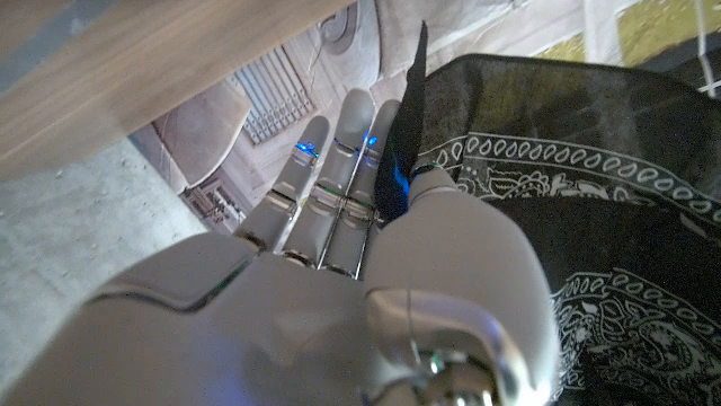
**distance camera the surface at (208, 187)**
Roughly 47.5 cm.

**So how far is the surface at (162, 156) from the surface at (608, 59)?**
Roughly 71.0 cm.

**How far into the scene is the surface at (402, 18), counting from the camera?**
Roughly 35.2 cm.

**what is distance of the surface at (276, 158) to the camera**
Roughly 46.5 cm.

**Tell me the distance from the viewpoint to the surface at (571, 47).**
Roughly 34.2 cm.

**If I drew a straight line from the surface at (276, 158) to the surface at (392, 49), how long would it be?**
Roughly 26.1 cm.

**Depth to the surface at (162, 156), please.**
Roughly 45.0 cm.

